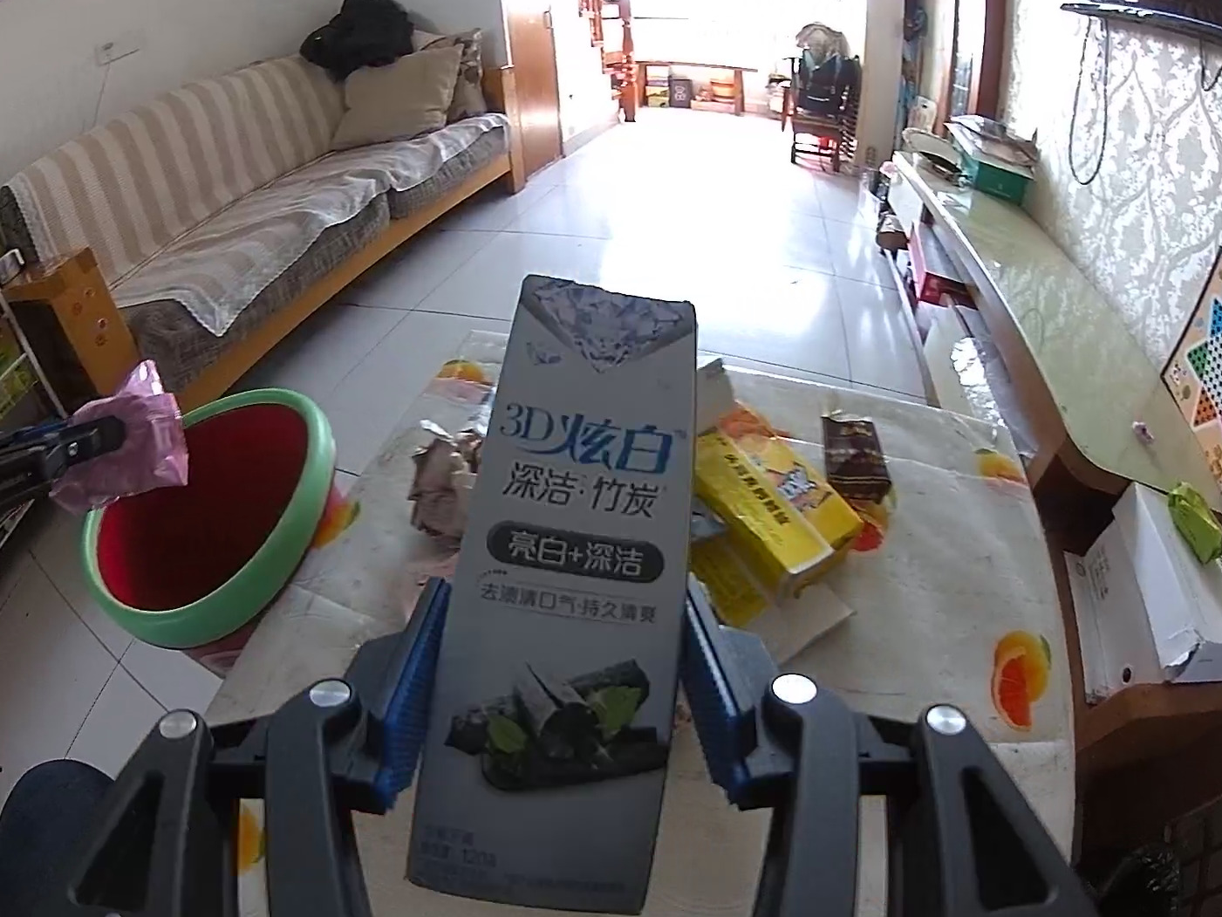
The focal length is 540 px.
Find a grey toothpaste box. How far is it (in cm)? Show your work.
Pixel: (575, 561)
Edge pixels: (454, 578), (681, 615)
Size in the image = sqrt((681 - 454)^2 + (615 - 578)^2) = 230 px
Actual size ≈ 4.4 cm
Distance from the camera = focal length * actual size / size in the image = 540 * 4.4 / 230 = 10.3 cm
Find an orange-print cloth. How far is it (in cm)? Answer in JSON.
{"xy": [950, 605], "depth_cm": 27.0}
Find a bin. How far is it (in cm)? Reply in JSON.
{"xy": [217, 509], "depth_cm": 46.8}
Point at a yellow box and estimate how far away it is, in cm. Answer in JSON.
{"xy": [767, 509], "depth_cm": 28.4}
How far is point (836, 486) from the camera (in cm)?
33.2
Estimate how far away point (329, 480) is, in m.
0.353
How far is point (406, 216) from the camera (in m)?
1.494
